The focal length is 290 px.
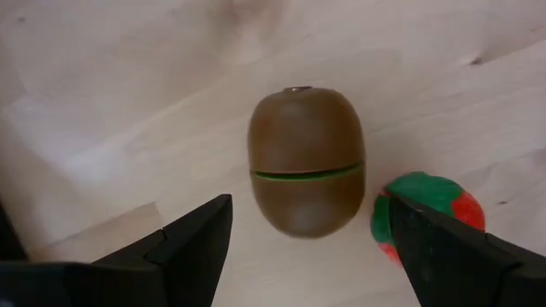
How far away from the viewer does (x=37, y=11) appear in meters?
0.141

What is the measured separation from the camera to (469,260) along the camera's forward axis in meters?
0.059

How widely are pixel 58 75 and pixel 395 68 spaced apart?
6.33 inches

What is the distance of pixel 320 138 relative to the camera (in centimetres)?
9.6

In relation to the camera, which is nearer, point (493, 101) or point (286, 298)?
point (493, 101)

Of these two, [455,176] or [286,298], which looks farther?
[286,298]

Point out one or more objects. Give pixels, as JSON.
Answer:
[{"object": "red strawberry", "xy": [428, 189]}, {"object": "brown kiwi", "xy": [306, 172]}]

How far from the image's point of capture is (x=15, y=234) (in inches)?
6.40

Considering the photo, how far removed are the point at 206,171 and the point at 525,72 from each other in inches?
5.60

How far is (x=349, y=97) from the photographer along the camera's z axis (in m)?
0.124

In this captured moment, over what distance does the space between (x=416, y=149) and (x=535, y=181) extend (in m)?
0.050

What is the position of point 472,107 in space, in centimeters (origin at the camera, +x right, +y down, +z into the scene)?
(8.3, -1.9, 11.7)

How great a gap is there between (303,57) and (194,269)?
0.311 feet

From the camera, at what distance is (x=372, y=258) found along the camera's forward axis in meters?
0.133

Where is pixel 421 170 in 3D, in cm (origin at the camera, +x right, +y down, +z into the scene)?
(6.5, 0.7, 12.4)

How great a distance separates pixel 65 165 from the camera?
151 mm

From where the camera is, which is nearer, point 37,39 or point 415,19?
point 415,19

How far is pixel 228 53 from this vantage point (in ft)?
0.425
